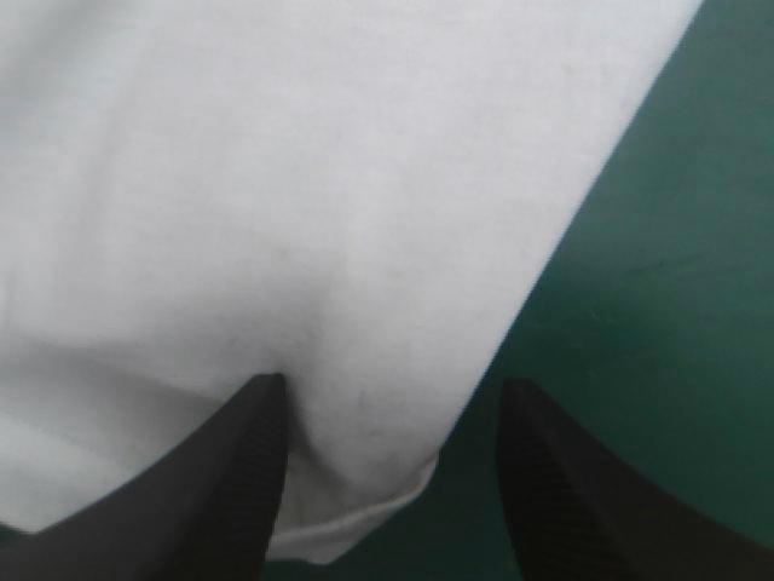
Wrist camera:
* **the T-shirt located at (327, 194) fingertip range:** 0.048 m
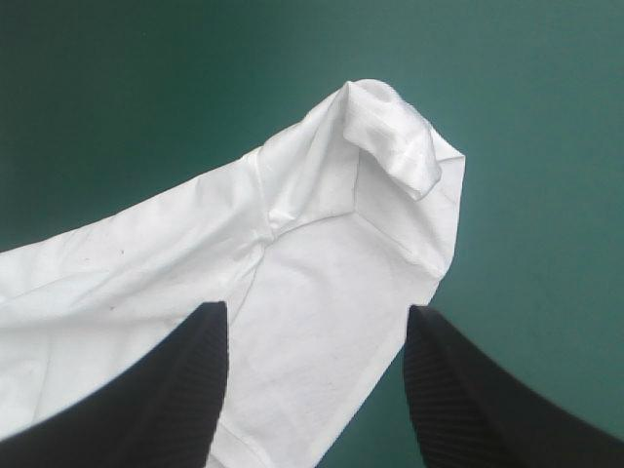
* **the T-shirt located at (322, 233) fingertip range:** 0.209 m
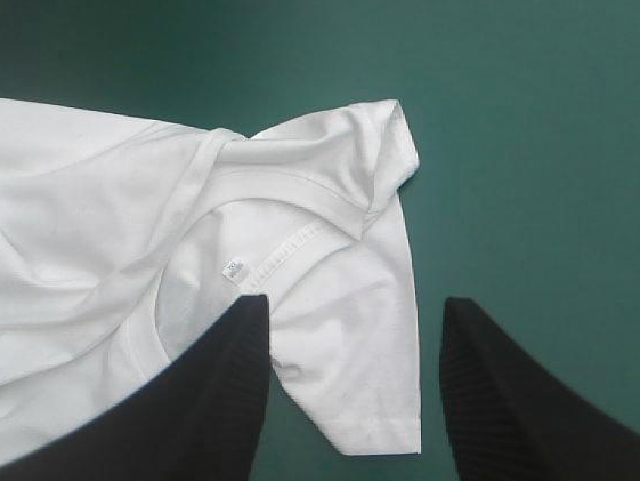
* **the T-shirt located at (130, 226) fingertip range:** 0.325 m
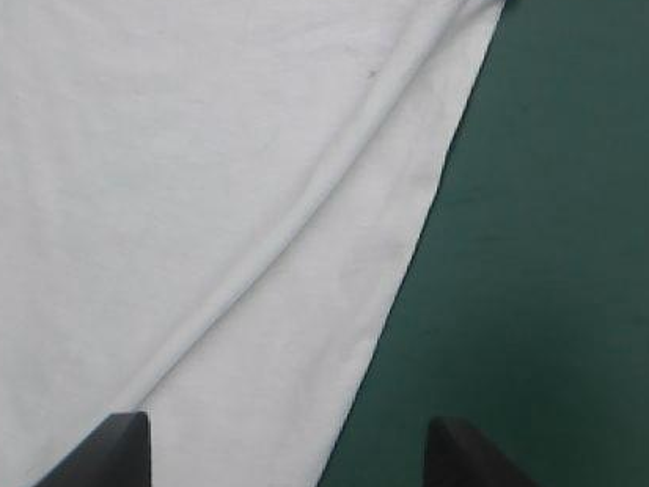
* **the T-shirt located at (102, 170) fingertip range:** 0.276 m
